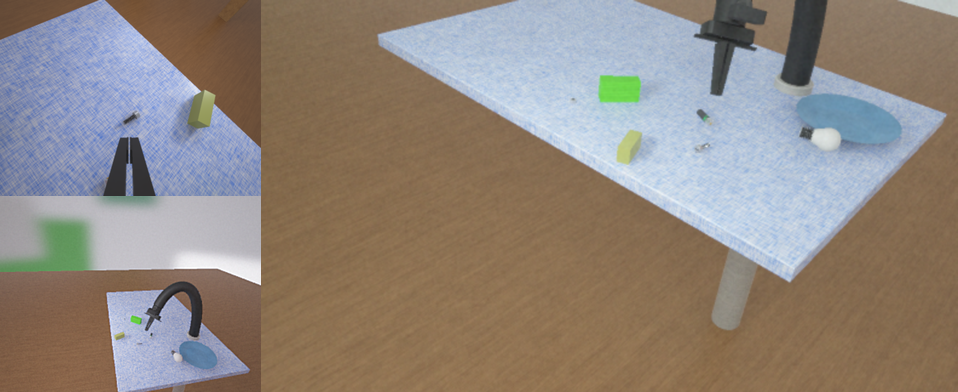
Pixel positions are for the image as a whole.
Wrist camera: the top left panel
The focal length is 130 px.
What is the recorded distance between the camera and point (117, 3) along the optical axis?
4.926 ft

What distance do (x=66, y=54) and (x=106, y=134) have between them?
0.18 m

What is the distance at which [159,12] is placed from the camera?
1.59m

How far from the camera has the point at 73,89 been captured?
0.24m

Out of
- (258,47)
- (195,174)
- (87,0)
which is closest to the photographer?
(195,174)

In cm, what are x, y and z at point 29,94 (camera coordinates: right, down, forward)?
(-17.7, -0.7, 22.0)

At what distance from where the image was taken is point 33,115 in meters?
0.21

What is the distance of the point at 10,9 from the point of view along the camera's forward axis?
1199 millimetres

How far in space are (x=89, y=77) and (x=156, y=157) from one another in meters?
0.20

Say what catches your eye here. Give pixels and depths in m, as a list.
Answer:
- block [201, 110]: 0.237 m
- bolt [131, 117]: 0.229 m

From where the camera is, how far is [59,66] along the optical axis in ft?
0.81

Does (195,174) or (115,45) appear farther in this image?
(115,45)

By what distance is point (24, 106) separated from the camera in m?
0.21

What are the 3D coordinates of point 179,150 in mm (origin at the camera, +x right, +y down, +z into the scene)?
(91, 98, 236)

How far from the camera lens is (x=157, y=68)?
291 millimetres

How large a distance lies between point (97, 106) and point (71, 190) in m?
0.13

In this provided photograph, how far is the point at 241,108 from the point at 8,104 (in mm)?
1747

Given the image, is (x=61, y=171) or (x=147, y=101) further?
(x=147, y=101)
